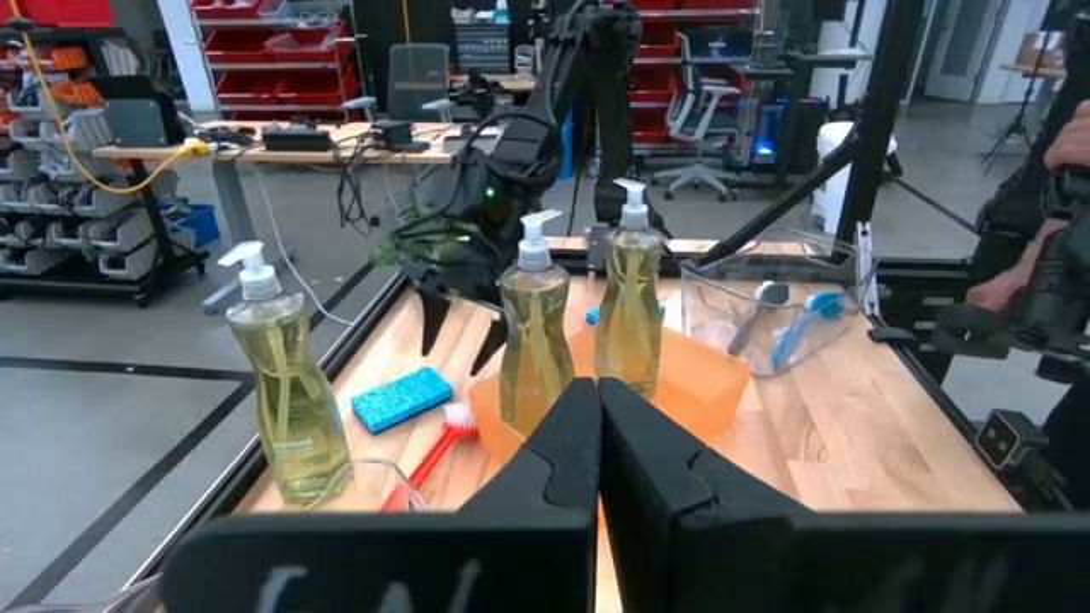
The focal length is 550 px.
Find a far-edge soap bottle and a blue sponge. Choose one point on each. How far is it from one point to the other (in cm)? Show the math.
Far-edge soap bottle: pixel (631, 315), depth ≈ 59.0 cm
Blue sponge: pixel (421, 390), depth ≈ 64.2 cm
Gap in the image plane ≈ 25.2 cm
Depth gap = 64.2 − 59.0 = 5.2 cm
Total distance = √(gap in the image plane² + depth gap²) = √(25.2² + 5.2²) = 25.7 cm
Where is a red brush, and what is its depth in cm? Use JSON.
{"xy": [460, 426], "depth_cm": 57.4}
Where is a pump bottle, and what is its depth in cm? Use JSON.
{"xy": [300, 431], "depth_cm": 48.5}
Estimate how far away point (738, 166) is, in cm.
403.6
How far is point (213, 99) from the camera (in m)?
4.616
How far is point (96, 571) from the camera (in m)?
1.411
